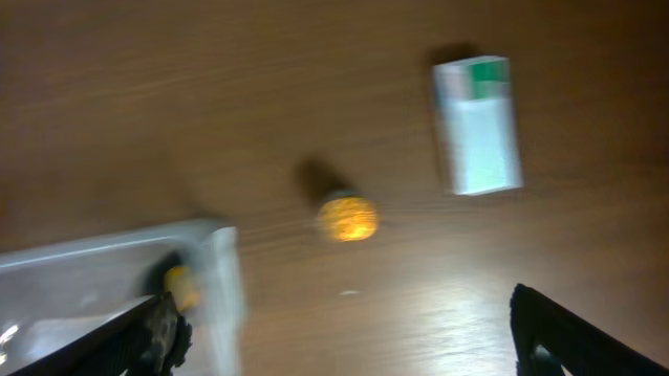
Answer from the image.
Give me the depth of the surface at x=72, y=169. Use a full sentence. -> The camera's distance to the surface at x=72, y=169 comes out to 0.324 m.
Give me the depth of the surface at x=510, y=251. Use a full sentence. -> The camera's distance to the surface at x=510, y=251 comes out to 0.358 m.
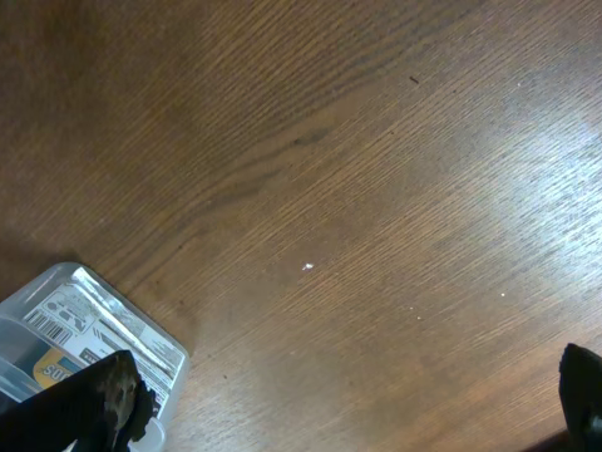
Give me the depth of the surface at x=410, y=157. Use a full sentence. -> The camera's distance to the surface at x=410, y=157 comes out to 0.236 m.
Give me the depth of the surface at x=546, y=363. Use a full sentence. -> The camera's distance to the surface at x=546, y=363 comes out to 0.290 m.
